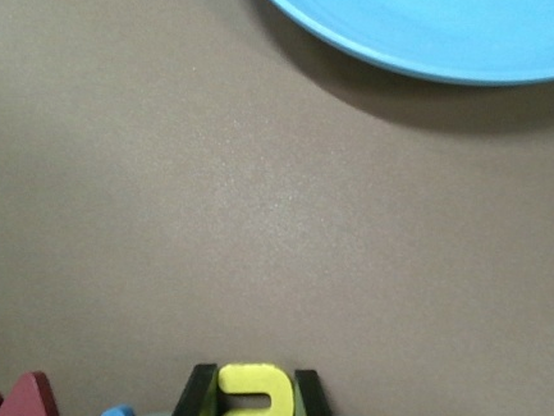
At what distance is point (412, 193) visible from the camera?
172 millimetres

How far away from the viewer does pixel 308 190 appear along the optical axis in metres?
0.18

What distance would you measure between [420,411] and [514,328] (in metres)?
0.04

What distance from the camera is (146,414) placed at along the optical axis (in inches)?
6.34

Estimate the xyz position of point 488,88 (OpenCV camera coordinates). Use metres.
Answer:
(0.077, -0.044, 0.179)

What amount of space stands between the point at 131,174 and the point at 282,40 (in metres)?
0.08

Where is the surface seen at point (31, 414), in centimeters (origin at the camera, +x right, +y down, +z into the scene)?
(-7.9, 6.6, 16.0)

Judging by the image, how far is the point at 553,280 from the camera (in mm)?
160

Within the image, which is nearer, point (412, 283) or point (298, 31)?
point (412, 283)

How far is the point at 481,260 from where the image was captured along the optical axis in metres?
0.16

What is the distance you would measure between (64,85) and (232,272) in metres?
0.10

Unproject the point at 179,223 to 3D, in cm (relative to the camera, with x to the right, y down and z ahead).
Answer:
(-3.5, 0.6, 17.8)

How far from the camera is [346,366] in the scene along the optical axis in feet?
0.52

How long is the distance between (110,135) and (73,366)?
8.4cm

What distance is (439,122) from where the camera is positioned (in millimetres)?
178

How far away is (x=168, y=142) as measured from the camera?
18.6 cm

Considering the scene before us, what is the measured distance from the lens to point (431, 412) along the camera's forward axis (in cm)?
15.3

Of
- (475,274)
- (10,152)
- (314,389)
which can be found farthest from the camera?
(10,152)

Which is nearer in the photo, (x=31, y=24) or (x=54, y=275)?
(x=54, y=275)

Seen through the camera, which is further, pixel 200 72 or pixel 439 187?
pixel 200 72

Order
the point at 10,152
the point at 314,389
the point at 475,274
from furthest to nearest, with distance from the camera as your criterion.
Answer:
the point at 10,152
the point at 475,274
the point at 314,389

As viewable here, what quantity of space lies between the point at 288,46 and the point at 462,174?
0.08 metres

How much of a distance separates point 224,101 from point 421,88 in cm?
7.4
